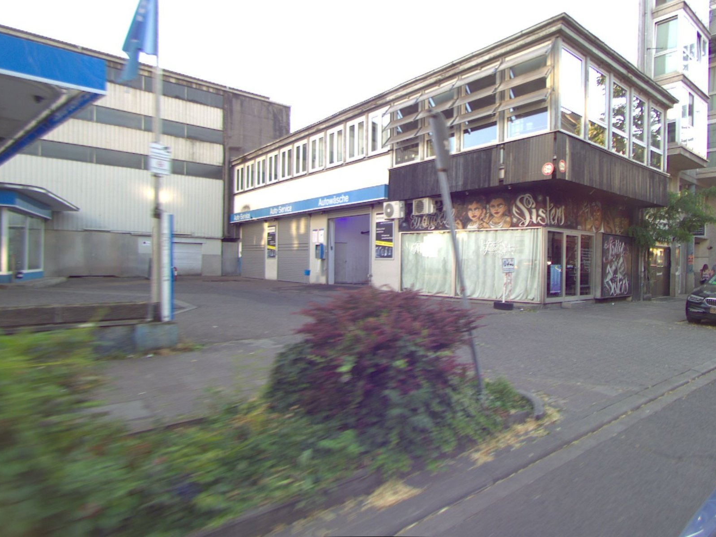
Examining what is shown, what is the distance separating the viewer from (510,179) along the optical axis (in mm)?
11985

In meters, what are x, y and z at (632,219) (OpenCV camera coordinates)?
(10.50, -1.81, 16.52)

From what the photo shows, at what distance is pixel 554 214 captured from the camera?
42.8 feet

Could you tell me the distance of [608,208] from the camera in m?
15.1

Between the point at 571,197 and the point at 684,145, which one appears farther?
the point at 684,145

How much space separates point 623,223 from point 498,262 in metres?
5.96

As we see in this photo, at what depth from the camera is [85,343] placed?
5866 millimetres

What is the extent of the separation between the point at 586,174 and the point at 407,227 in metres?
6.28

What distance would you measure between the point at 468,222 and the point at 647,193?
20.0 ft

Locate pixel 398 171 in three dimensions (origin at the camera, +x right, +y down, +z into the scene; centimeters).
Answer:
(143, -332, 1563)

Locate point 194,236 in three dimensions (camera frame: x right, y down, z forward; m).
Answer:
(-9.54, -1.83, 26.46)

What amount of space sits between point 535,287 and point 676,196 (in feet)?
29.8

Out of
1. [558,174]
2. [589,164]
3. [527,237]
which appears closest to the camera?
[558,174]

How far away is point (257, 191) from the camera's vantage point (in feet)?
82.4

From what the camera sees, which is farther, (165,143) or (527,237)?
(527,237)

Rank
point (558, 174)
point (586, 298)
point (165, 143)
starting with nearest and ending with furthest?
point (165, 143), point (558, 174), point (586, 298)

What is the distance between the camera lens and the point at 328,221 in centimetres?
2015

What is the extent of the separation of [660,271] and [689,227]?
2.87 m

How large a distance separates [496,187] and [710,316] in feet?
21.0

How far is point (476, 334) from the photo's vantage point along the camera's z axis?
827 centimetres

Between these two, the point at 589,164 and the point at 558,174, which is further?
the point at 589,164

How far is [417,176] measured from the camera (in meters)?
14.9

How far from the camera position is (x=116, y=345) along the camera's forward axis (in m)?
6.04
